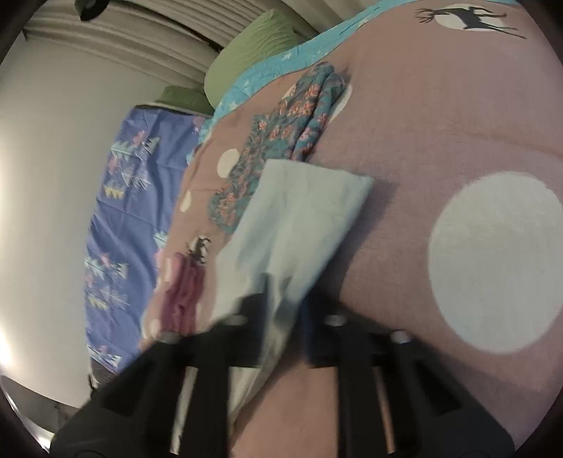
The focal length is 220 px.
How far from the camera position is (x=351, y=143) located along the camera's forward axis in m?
0.13

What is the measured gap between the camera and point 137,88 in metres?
0.89

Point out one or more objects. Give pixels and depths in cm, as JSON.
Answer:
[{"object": "bed", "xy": [422, 140], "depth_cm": 8.6}, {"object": "pale blue cloth", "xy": [295, 225], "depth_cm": 13.1}]

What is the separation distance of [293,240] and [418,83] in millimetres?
128

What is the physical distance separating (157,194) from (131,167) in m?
0.21

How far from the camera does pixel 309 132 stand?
164mm

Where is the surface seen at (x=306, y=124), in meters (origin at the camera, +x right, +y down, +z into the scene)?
(0.021, -0.087, 0.174)

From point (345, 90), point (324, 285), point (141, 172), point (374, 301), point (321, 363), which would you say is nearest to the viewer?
point (321, 363)

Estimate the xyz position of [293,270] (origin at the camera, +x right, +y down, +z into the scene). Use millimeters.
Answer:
(6, 27, 123)

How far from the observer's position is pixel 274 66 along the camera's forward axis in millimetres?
409

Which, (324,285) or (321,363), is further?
(324,285)

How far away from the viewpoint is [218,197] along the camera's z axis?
1.362 feet

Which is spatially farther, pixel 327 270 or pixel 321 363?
pixel 327 270

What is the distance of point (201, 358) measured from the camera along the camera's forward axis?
57mm

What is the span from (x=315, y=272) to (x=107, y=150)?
4.312ft

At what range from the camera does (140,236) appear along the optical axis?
829 mm

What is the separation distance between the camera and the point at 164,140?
32.11 inches
